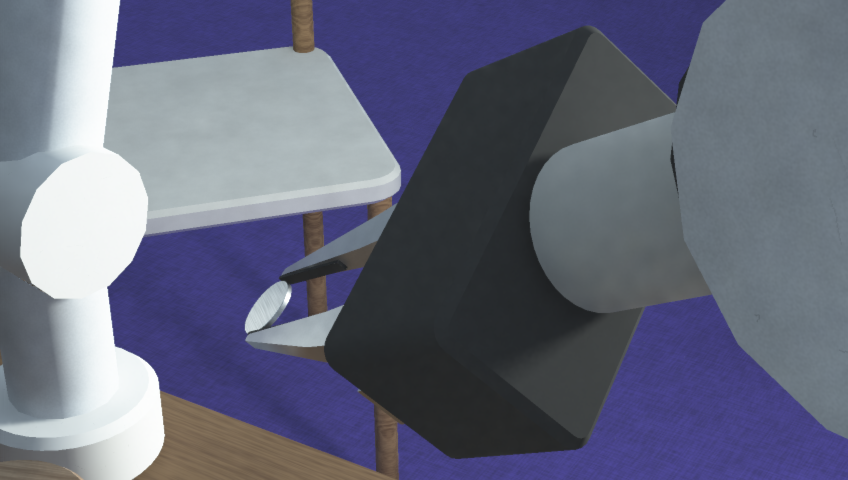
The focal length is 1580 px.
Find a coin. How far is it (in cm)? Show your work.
Location: (268, 306)
Endpoints: (251, 330), (287, 282)
Apparent span = sqrt((287 - 251)^2 + (330 - 282)^2) = 60 px
True span ≈ 2.2 cm
Distance from the camera = focal length * true span / apparent span = 1580 * 2.2 / 60 = 57.9 cm
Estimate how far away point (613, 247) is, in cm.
40.0
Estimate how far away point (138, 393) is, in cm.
70.9
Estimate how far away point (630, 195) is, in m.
0.392
